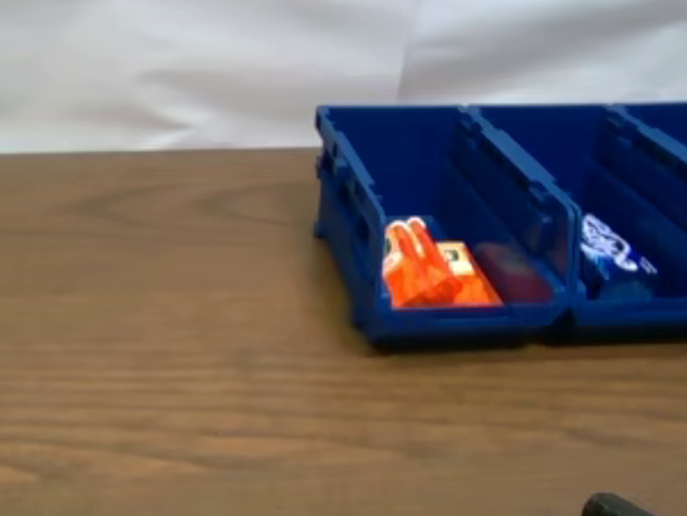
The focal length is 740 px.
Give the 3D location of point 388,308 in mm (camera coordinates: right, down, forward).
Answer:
(20, 25, 379)

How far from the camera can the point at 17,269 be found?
0.427m

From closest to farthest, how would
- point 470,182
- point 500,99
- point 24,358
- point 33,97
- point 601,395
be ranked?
point 24,358
point 601,395
point 470,182
point 33,97
point 500,99

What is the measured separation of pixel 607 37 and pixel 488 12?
0.103 meters

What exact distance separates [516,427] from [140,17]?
1.230 feet

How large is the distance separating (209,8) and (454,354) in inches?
12.02

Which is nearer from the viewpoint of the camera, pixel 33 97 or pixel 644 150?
pixel 644 150

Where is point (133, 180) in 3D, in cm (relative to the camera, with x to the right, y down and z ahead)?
(-15.8, -5.9, 54.2)

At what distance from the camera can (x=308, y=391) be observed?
369mm

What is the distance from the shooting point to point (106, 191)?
52.4 centimetres

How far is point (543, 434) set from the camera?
1.204 feet

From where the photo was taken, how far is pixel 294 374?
0.378 metres

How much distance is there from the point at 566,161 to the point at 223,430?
307mm

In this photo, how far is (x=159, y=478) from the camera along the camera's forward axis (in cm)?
31.0

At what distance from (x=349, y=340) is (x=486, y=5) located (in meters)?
0.310

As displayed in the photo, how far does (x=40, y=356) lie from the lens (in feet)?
1.193

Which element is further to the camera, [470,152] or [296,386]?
[470,152]

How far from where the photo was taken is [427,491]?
1.068 feet

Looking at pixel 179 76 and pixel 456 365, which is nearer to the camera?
pixel 456 365

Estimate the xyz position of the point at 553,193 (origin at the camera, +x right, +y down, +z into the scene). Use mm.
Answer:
(100, -32, 393)

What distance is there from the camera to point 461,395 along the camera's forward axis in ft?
1.252

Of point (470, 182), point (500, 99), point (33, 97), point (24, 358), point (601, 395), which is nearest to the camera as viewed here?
point (24, 358)

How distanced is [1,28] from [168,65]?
12.5 cm
